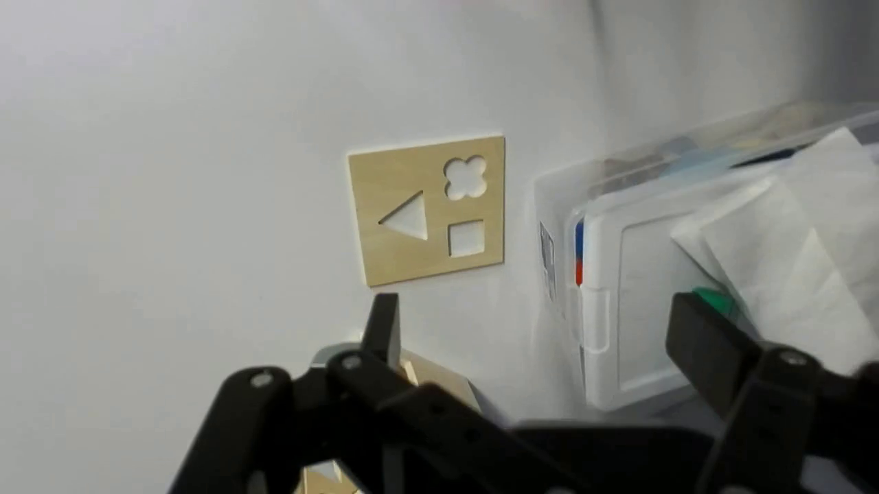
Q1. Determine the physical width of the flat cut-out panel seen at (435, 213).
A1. approx. 133 mm

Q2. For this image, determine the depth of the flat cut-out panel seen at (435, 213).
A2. approx. 441 mm

